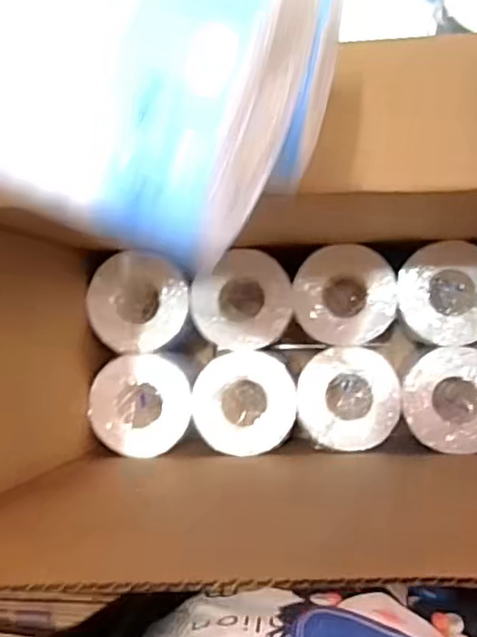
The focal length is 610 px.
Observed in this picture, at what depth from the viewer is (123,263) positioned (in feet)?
2.019

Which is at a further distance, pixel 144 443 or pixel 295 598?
pixel 144 443

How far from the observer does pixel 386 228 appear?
51.7 cm

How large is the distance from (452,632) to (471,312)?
36.1 centimetres

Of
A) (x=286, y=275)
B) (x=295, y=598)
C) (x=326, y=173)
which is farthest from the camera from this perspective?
(x=286, y=275)

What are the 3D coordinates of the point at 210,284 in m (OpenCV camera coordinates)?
(-0.026, -0.034, 0.599)

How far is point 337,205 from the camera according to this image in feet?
1.706

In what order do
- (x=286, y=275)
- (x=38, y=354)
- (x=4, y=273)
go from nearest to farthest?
(x=4, y=273) → (x=38, y=354) → (x=286, y=275)

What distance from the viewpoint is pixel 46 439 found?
1.822 feet

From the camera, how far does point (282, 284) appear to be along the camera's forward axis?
1.936 ft

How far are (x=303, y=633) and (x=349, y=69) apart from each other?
1.008 ft

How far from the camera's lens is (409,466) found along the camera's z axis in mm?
572

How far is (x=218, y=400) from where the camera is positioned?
59.2 centimetres

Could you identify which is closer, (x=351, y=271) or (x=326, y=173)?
(x=326, y=173)

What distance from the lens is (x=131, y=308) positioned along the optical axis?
0.611 metres

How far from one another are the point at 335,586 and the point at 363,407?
0.323 metres

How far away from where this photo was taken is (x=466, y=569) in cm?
54.8

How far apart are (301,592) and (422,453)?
344 mm

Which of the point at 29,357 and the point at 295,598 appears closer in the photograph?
the point at 295,598

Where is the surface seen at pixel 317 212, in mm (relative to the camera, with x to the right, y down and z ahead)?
(69, -93, 528)

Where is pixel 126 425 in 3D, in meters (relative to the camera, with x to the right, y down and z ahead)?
(-0.107, 0.103, 0.612)

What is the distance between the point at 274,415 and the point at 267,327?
0.084 metres

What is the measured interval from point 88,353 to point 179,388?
0.320 feet
